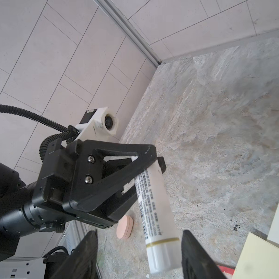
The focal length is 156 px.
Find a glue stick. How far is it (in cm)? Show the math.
Location: (152, 207)
Opposite edges: (141, 220), (172, 214)
Size in pixels = √((172 − 141)² + (220 − 214)²) = 32 px
Physical size ≈ 2.3 cm
Distance from the camera = focal length × physical size ÷ size in pixels = 156 × 2.3 ÷ 32 = 11.2 cm
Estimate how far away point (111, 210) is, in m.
0.167
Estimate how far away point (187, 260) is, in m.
0.081
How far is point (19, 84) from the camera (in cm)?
53.8
